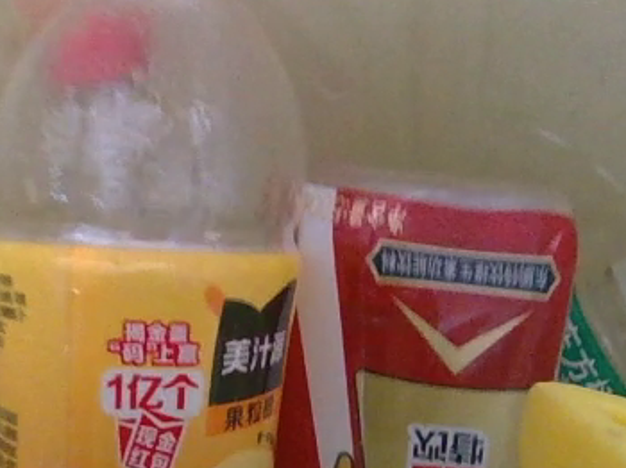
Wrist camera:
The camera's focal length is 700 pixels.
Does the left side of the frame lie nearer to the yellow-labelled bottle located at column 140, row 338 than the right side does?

Yes

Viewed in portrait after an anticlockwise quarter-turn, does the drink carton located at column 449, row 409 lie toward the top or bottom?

Top

